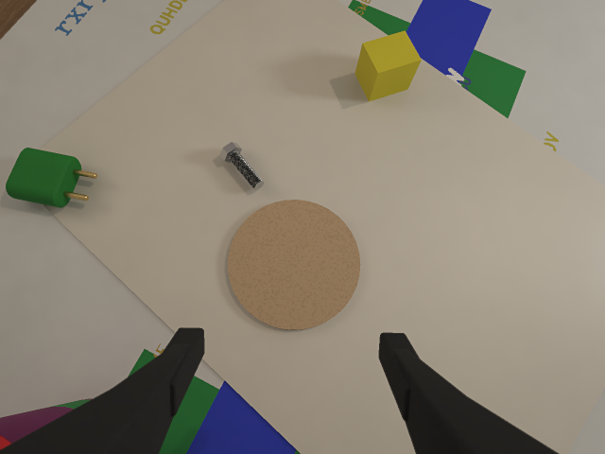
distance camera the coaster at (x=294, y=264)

Roughly 12.0 in from the viewpoint.

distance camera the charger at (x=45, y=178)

Roughly 11.8 in from the viewpoint.

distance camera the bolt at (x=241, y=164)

Roughly 12.6 in from the viewpoint.

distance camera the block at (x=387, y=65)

Roughly 12.7 in from the viewpoint.

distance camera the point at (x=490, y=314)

Roughly 11.9 in from the viewpoint.

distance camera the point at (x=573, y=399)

Roughly 11.3 in from the viewpoint.

